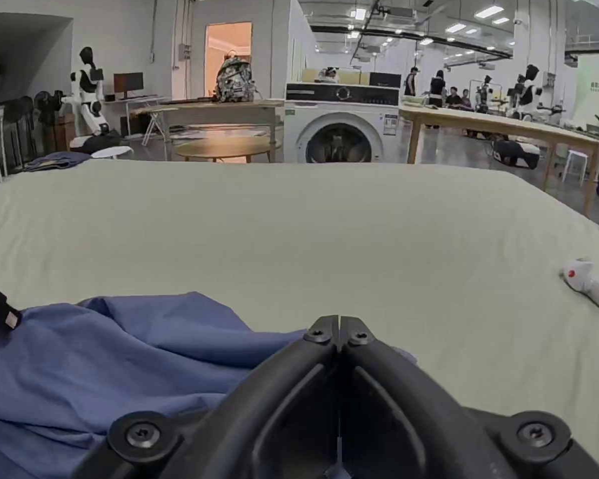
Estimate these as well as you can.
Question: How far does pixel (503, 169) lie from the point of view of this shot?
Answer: Approximately 3232 mm.

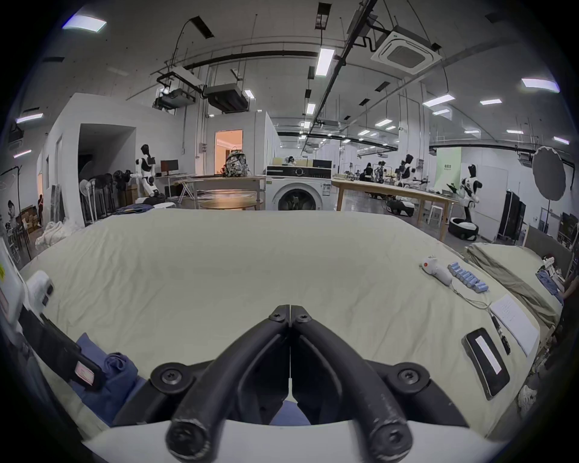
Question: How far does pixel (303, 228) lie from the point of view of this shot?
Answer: Approximately 729 mm.

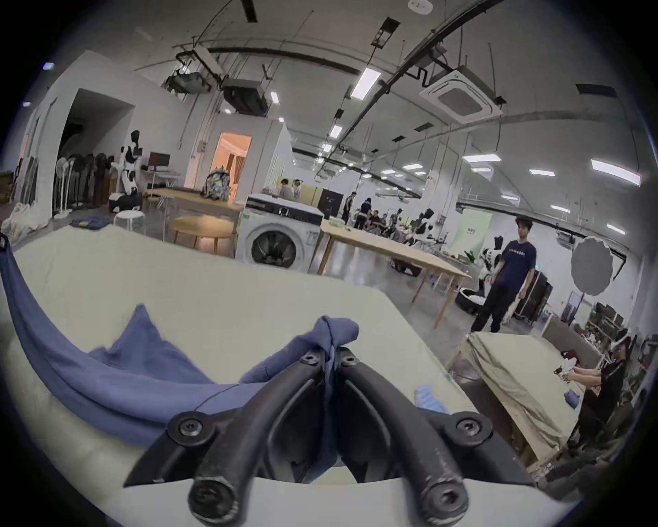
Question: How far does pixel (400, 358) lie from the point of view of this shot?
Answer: Approximately 571 mm.

